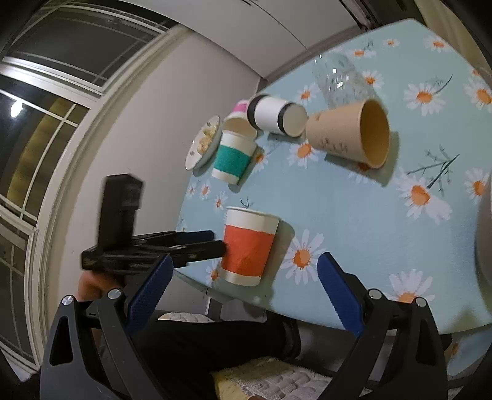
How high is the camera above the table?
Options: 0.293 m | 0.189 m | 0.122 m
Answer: 0.189 m
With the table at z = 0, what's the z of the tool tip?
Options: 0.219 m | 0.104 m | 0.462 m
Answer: 0.104 m
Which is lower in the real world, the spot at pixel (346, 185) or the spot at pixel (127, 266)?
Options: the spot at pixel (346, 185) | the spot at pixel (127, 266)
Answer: the spot at pixel (346, 185)
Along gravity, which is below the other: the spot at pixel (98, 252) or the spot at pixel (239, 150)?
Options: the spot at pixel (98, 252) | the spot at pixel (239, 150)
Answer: the spot at pixel (239, 150)
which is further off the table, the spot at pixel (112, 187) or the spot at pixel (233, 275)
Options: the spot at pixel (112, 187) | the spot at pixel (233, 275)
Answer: the spot at pixel (112, 187)
